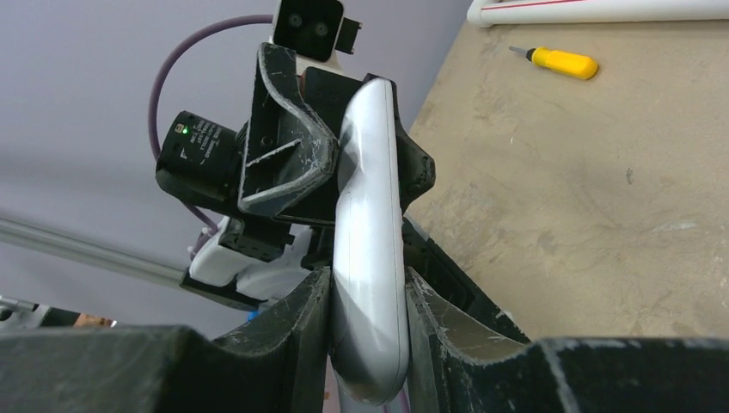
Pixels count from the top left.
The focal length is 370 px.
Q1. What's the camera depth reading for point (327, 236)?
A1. Approximately 39.4 centimetres

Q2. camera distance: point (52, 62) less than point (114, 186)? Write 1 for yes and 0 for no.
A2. 1

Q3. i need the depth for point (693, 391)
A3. Approximately 3.1 centimetres

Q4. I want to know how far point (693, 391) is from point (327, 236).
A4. Approximately 37.1 centimetres

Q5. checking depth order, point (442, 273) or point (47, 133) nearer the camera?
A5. Point (442, 273)

